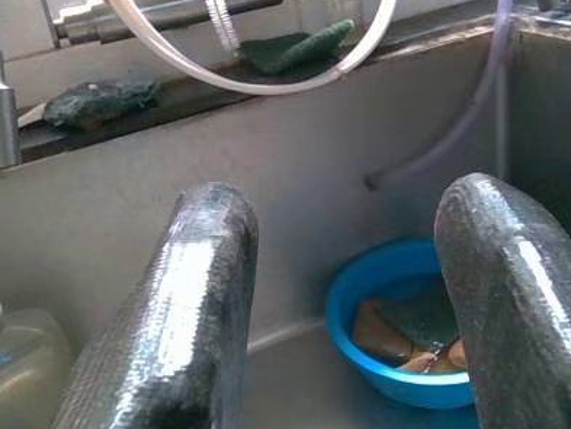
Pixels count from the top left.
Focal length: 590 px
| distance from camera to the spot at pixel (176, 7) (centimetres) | 37.9 |
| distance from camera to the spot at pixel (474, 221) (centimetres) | 8.4 |
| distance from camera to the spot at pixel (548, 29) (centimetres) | 40.9 |
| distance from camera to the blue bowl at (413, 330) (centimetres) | 44.5 |
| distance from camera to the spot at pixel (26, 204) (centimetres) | 38.4 |
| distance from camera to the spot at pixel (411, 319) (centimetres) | 45.7 |
